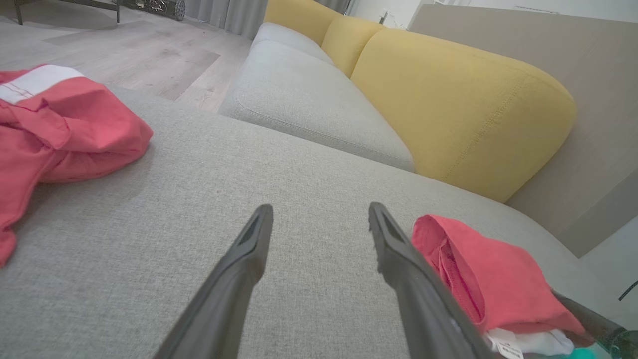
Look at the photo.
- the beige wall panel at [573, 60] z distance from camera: 0.700 meters
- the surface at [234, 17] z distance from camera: 3.046 meters
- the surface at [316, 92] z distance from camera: 0.748 meters
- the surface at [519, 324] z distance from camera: 0.212 meters
